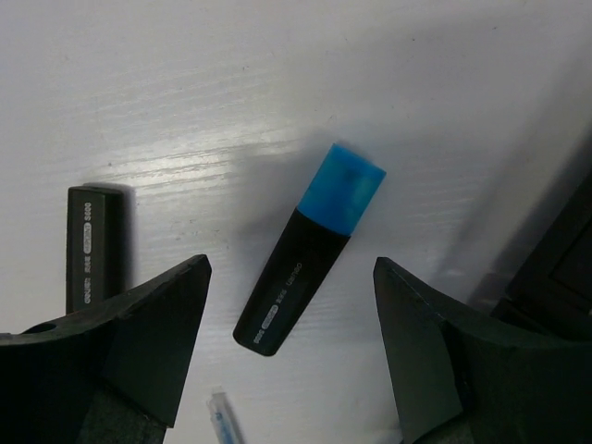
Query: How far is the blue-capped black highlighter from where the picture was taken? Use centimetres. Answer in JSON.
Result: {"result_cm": 16.0}
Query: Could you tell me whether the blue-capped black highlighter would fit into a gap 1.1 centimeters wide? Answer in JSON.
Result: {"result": false}
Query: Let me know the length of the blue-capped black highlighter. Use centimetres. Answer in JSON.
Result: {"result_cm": 10.5}
